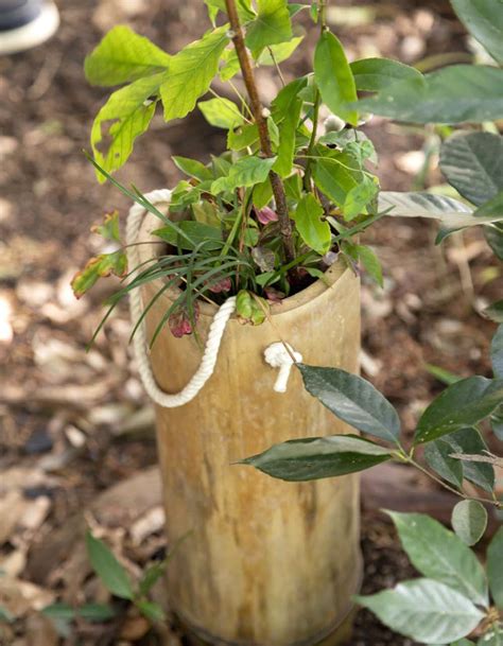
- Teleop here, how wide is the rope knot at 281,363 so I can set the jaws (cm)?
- 2.1 cm
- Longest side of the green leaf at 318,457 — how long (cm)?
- 8.3 cm
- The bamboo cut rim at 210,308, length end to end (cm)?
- 11.8 cm
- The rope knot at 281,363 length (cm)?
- 3.1 cm
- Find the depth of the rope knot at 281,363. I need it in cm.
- 101.1 cm
